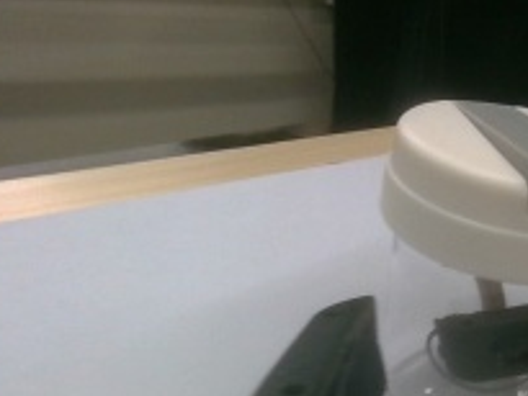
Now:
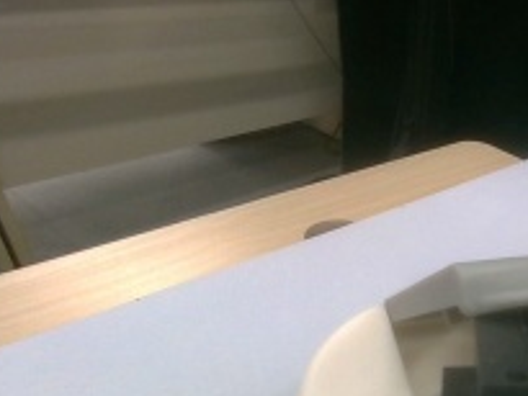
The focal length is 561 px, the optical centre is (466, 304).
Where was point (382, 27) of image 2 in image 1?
[375, 38]
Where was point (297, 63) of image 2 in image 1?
[290, 69]
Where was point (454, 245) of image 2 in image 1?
hidden
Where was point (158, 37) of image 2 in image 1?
[158, 32]
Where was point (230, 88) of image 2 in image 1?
[224, 88]
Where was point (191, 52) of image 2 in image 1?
[189, 50]
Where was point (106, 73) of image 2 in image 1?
[105, 62]
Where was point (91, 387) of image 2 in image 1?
[150, 244]
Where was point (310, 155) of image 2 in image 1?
hidden
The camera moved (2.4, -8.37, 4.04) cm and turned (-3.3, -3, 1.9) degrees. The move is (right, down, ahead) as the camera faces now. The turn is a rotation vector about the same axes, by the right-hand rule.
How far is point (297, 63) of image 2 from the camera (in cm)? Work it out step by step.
Match in image 1: (290, 69)
Lens distortion: small
Without the rotation = (290, 69) rotated by (3.3, 3, -1.9) degrees = (309, 40)
Parallax in y = 40 - 63 = -23 px
Pixels from centre = 40 - 304 = -264 px
Depth = (focal length * move down - pixels from centre * move ahead) / parallax = (561 * (-8.37) - (-264) * 4.04) / (-23) = (-4695.57 - (-1066.56)) / (-23) = -3629.01 / (-23) = 157.8 cm
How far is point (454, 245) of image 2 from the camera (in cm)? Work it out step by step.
Match in image 1: hidden, so can't triangulate
Depth ~ 40.1 cm
